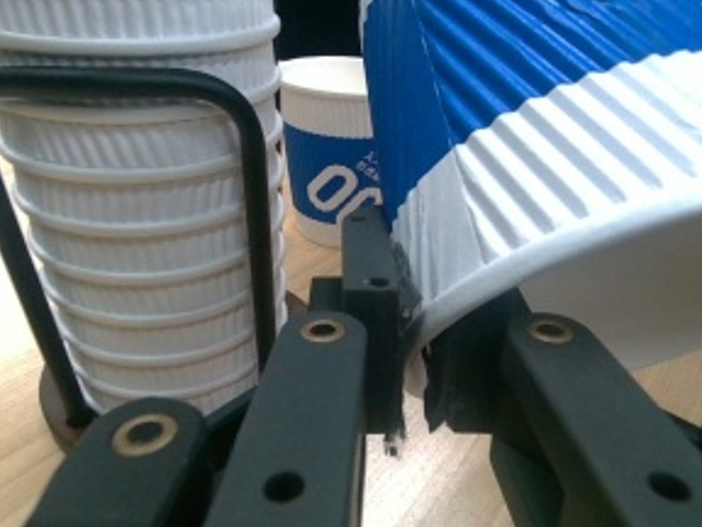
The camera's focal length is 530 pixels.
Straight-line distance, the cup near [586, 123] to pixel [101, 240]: twelve centimetres.
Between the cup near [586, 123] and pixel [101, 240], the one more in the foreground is the cup near [586, 123].
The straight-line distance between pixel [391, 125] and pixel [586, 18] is four centimetres.
